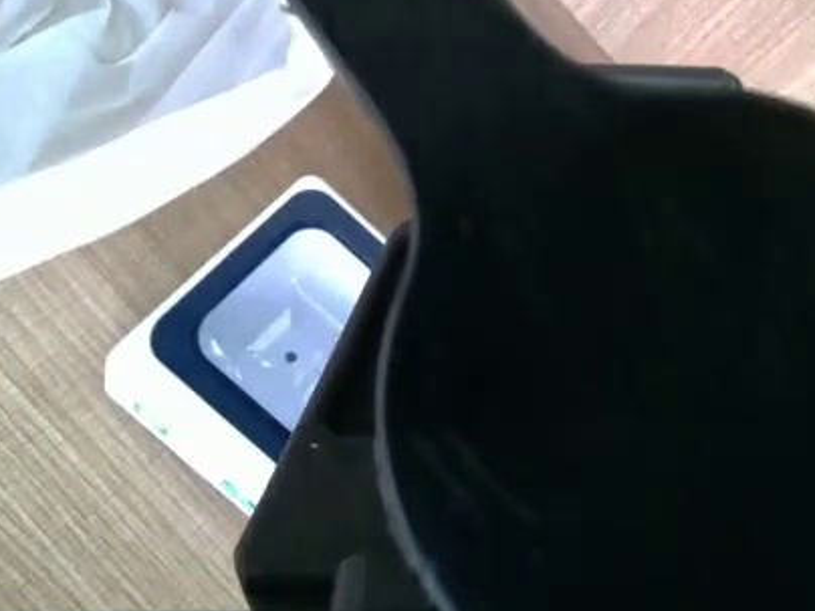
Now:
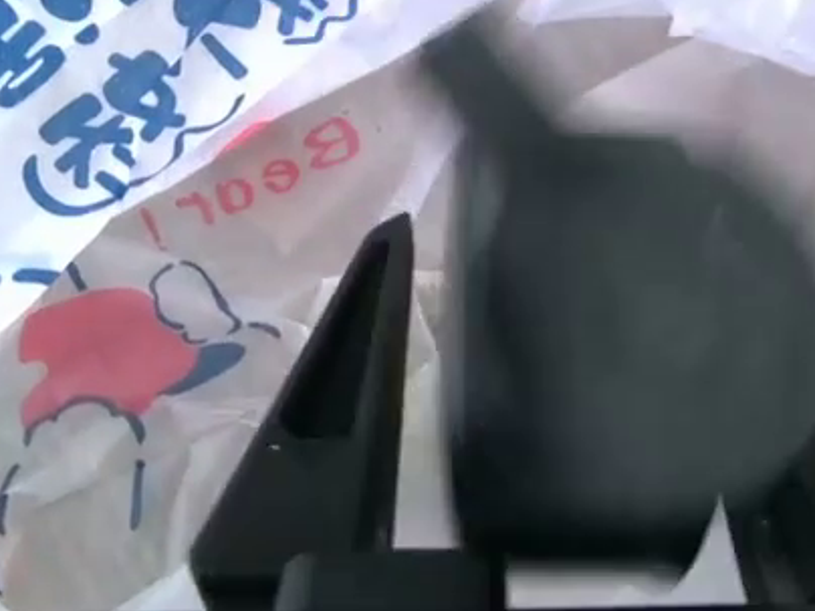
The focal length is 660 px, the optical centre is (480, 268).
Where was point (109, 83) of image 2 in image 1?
out of view
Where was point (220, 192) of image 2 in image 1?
out of view
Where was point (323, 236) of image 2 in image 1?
out of view
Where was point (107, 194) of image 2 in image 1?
out of view
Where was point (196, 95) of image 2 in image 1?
out of view
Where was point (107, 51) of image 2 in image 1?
out of view
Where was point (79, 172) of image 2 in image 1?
out of view
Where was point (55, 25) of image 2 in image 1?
out of view
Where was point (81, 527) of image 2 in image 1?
out of view
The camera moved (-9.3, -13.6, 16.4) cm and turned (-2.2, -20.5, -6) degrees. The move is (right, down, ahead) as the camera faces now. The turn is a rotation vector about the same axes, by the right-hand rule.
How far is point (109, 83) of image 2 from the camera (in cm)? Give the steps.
Match in image 1: out of view, so can't triangulate
Depth by eye ≈ 14.7 cm
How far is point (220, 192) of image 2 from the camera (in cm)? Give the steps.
Match in image 1: out of view, so can't triangulate
Depth by eye ≈ 19.6 cm
